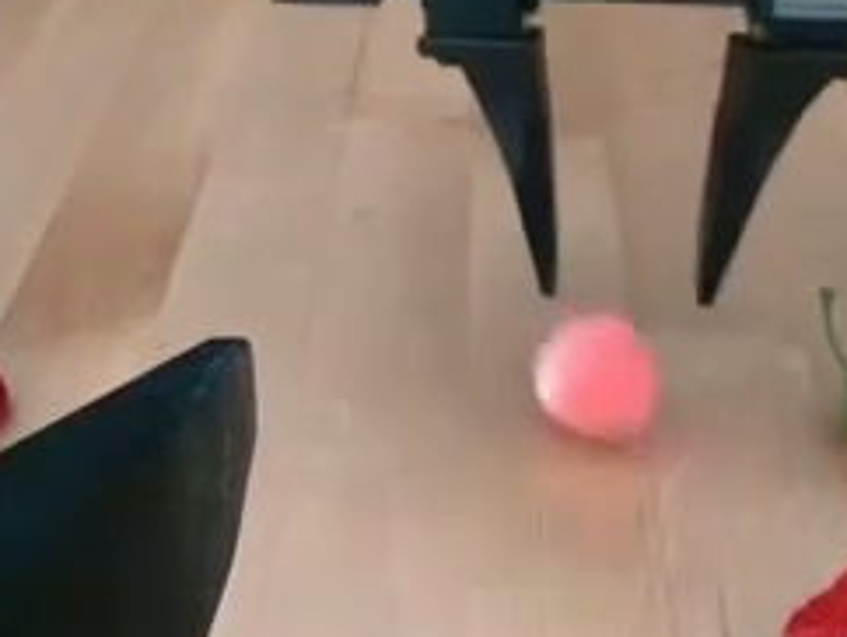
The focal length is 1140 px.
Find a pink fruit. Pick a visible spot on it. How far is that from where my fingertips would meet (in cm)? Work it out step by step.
Where the fingertips would meet: pixel (581, 398), depth: about 11.0 cm
Pink fruit: pixel (596, 383), depth: about 28.9 cm
Ahead = object depth - fingertip depth = 28.9 - 11.0 = 17.9 cm
Right of the fingertips: about 2.1 cm
Down from the fingertips: about 2.7 cm
Total distance = sqrt(ahead^2 + right^2 + down^2) = sqrt(17.9^2 + 2.1^2 + 2.7^2) = 18.2 cm
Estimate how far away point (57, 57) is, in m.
0.46
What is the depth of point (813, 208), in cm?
37.2
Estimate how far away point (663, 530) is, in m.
0.27
